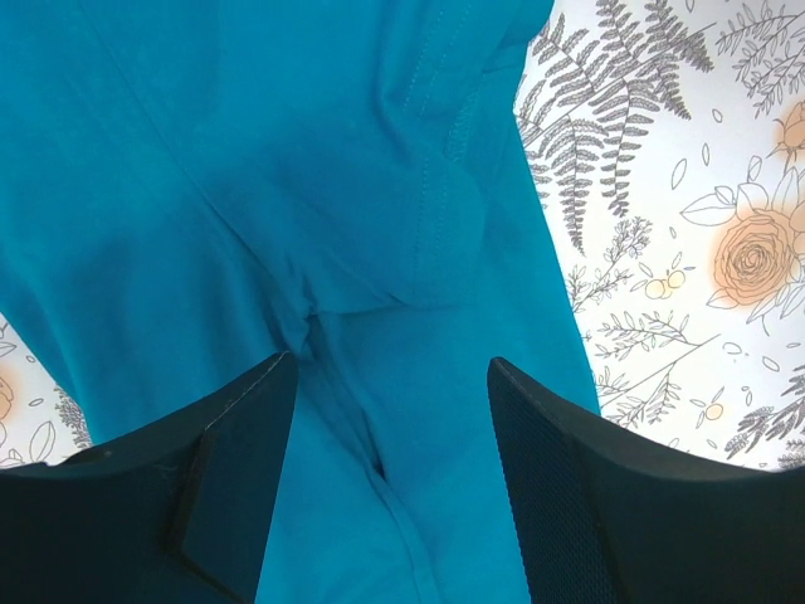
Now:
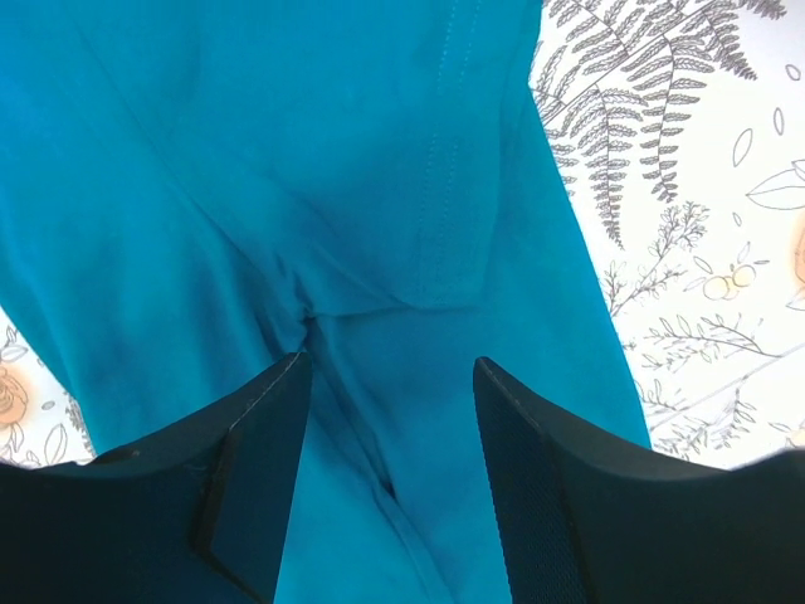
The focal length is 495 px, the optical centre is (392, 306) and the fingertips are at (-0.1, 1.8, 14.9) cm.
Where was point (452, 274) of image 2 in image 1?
[445, 276]
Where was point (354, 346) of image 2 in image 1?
[354, 340]
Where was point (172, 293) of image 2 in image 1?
[182, 292]
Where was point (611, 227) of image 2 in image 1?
[575, 236]
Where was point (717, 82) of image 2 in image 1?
[661, 119]
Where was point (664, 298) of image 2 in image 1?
[615, 297]
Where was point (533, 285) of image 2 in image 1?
[511, 285]
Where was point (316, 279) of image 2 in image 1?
[324, 280]
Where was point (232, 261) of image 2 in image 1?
[244, 263]
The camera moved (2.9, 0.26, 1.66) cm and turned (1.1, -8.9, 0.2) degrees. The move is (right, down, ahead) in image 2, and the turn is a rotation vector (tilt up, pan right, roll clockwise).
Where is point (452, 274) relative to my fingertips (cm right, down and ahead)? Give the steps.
Match in image 1: (445, 276)
Lens distortion: small
With the camera's turn undone = (445, 276) rotated by (-1.1, 8.9, -0.2) degrees = (525, 284)
Parallax in x = 525 - 452 = 73 px
Pixels from centre = 525 - 392 = 133 px
Depth = (focal length * move right - pixels from centre * move ahead) / parallax = (495 * 2.9 - 133 * 1.66) / 73 = (1435.5 - 220.78) / 73 = 1214.72 / 73 = 16.6 cm
Right of the camera = (x - centre x) * depth / focal length = (452 - 392) * 16.6 / 495 = 2.0 cm
Down from the camera = (y - centre y) * depth / focal length = (274 - 306) * 16.6 / 495 = -1.1 cm
Offset = (right, down, depth) - fingertips = (2.0, -1.1, 16.6) - (-0.1, 1.8, 14.9) = (2.1, -2.9, 1.7) cm
Is that point where the fingertips would close? no
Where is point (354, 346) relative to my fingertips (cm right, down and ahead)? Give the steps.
Match in image 1: (354, 340)
Lens distortion: small
With the camera's turn undone = (354, 340) rotated by (-1.1, 8.9, -0.2) degrees = (431, 350)
Parallax in x = 431 - 354 = 77 px
Pixels from centre = 431 - 392 = 39 px
Depth = (focal length * move right - pixels from centre * move ahead) / parallax = (495 * 2.9 - 39 * 1.66) / 77 = (1435.5 - 64.74) / 77 = 1370.76 / 77 = 17.8 cm
Right of the camera = (x - centre x) * depth / focal length = (354 - 392) * 17.8 / 495 = -1.4 cm
Down from the camera = (y - centre y) * depth / focal length = (346 - 306) * 17.8 / 495 = 1.4 cm
Offset = (right, down, depth) - fingertips = (-1.4, 1.4, 17.8) - (-0.1, 1.8, 14.9) = (-1.3, -0.4, 2.9) cm
Is that point where the fingertips would close? no
